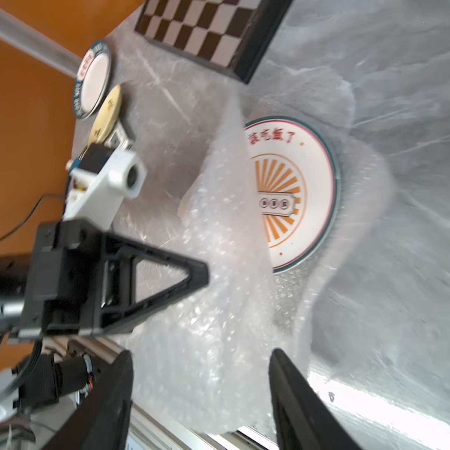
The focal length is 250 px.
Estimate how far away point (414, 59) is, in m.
0.24
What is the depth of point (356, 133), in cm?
26.6
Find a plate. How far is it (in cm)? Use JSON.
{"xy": [292, 158], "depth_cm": 30.8}
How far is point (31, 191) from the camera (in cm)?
73.5
